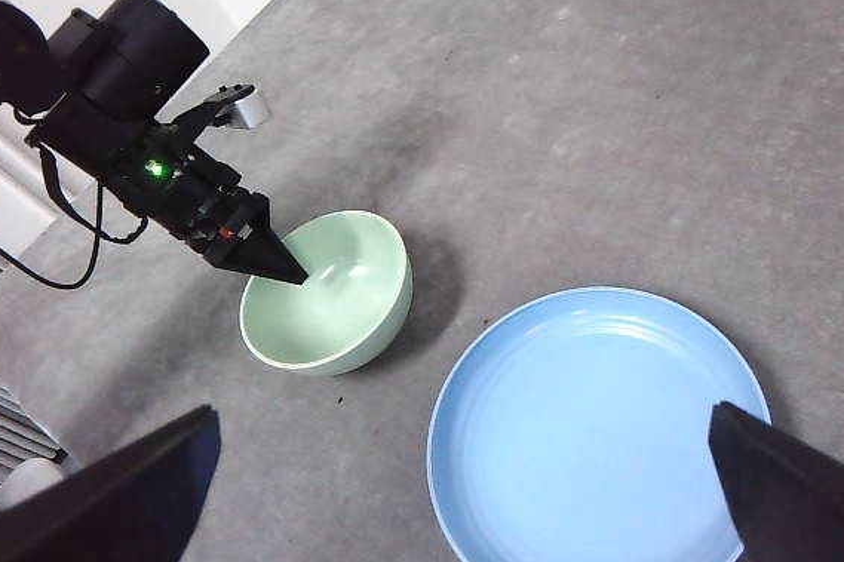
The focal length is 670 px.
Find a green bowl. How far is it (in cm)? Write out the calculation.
Position in the image: (322, 326)
Edges: (272, 366), (392, 226)
Size in pixels = sqrt((392 - 272)**2 + (366 - 226)**2) = 184 px
Physical size ~ 13.2 cm
Depth = focal length * physical size / size in pixels = 670 * 13.2 / 184 = 48.1 cm
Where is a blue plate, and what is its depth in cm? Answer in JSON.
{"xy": [576, 493], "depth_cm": 38.9}
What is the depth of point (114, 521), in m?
0.092
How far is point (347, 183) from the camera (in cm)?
62.4
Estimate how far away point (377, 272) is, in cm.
52.3
